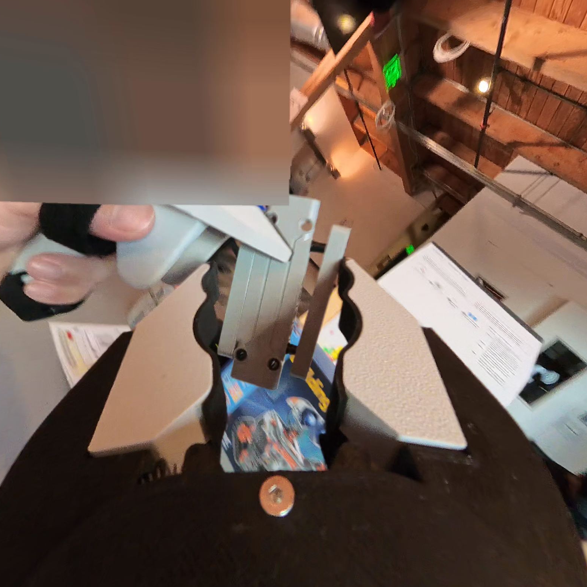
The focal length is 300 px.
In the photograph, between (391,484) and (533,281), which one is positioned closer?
(391,484)

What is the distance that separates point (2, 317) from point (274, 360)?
1.461ft

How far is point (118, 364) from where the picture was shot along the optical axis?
3.08 inches

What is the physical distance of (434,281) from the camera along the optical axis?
0.59 metres

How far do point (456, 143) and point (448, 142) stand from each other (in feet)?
0.40

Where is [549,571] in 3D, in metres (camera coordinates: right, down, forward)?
(0.038, 0.042, 0.048)

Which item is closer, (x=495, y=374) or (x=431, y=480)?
(x=431, y=480)

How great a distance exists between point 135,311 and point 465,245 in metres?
4.67

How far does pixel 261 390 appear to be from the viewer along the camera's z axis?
1.542 feet

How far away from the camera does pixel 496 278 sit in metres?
4.08

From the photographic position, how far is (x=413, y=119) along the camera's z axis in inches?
189.90

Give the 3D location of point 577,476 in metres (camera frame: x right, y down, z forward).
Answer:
(1.688, 1.086, 1.889)

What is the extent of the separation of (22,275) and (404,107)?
215.40 inches

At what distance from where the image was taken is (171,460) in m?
0.07

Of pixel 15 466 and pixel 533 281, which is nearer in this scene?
pixel 15 466

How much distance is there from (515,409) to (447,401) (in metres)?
4.82

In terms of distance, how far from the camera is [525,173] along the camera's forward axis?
159.51 inches

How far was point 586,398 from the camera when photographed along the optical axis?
3598 mm

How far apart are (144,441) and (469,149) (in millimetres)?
6088

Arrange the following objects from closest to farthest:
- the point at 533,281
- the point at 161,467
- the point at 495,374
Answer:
the point at 161,467
the point at 495,374
the point at 533,281

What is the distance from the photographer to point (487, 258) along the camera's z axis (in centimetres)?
415.2

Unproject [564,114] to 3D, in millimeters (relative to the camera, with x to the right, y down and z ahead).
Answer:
(2728, -1814, 3096)

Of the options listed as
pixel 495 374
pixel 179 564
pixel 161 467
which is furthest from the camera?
pixel 495 374
